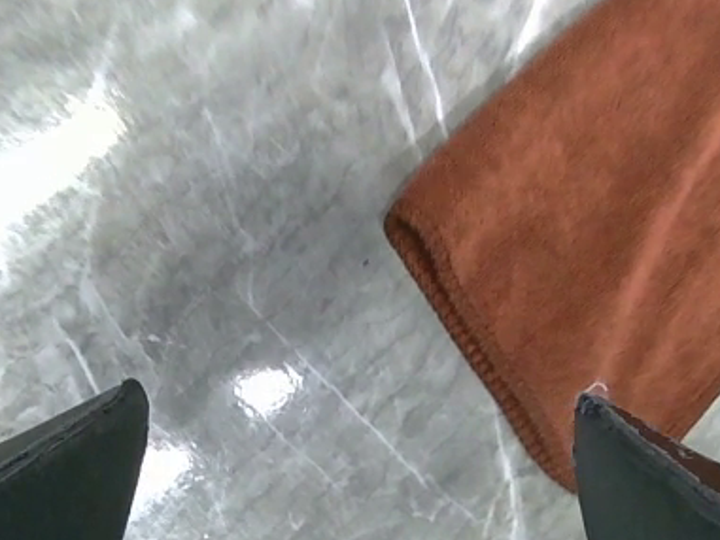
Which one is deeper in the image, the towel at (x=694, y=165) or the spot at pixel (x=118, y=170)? towel at (x=694, y=165)
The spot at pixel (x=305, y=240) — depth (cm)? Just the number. 24.0
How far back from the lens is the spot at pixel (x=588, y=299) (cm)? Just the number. 26.3
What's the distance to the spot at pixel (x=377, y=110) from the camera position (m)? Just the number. 0.242
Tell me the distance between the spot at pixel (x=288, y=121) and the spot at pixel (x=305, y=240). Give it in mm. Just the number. 37
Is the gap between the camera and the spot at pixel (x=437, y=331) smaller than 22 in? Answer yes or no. Yes
